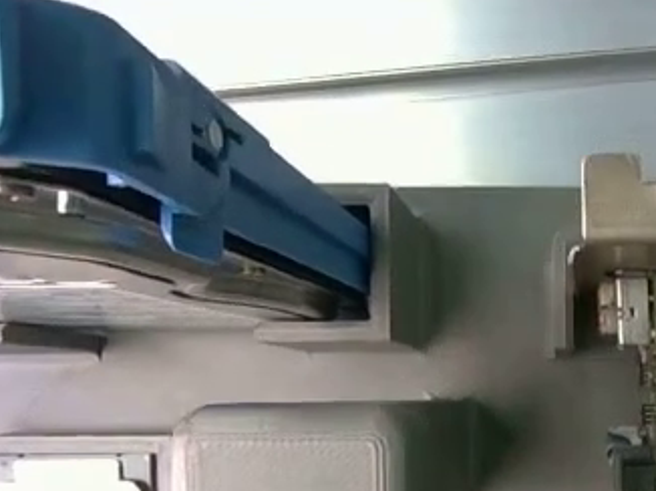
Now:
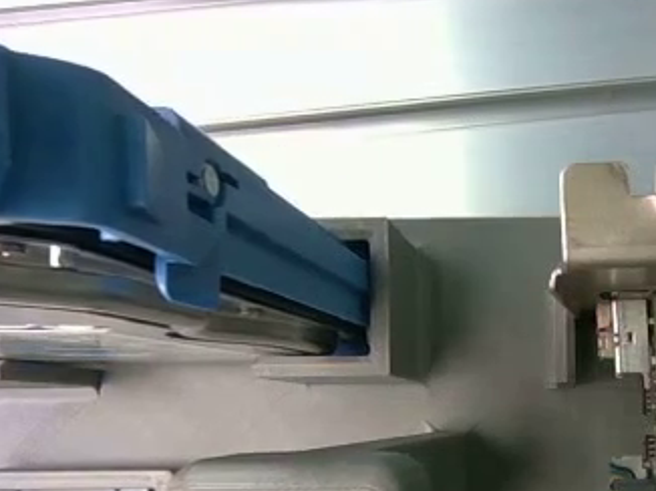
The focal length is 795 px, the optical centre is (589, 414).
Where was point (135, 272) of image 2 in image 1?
[141, 222]
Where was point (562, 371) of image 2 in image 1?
[560, 339]
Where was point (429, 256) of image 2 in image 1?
[429, 224]
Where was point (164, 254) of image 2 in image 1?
[169, 203]
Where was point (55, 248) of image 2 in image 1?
[63, 193]
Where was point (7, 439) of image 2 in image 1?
[9, 404]
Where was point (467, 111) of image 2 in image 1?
[467, 80]
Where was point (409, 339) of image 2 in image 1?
[410, 305]
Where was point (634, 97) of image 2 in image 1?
[634, 67]
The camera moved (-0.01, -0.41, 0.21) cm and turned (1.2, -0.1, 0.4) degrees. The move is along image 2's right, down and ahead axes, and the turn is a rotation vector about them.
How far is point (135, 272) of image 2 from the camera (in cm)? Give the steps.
In image 1: (141, 222)
Lens distortion: small
Without the rotation = (141, 222) rotated by (-1.2, 0.1, -0.4) degrees = (144, 243)
Disparity in y = 243 - 272 = -29 px
Pixels from centre = 243 - 414 = -171 px
Depth = (focal length * move down - pixels from centre * move ahead) / disparity = (795 * (-0.41) - (-171) * 0.21) / (-29) = (-325.95 - (-35.91)) / (-29) = -290.04 / (-29) = 10.0 cm
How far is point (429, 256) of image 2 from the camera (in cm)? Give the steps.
In image 1: (429, 224)
Lens distortion: small
Without the rotation = (429, 224) rotated by (-1.2, 0.1, -0.4) degrees = (430, 243)
Disparity in y = 243 - 256 = -13 px
Pixels from centre = 243 - 414 = -171 px
Depth = (focal length * move down - pixels from centre * move ahead) / disparity = (795 * (-0.41) - (-171) * 0.21) / (-13) = (-325.95 - (-35.91)) / (-13) = -290.04 / (-13) = 22.3 cm
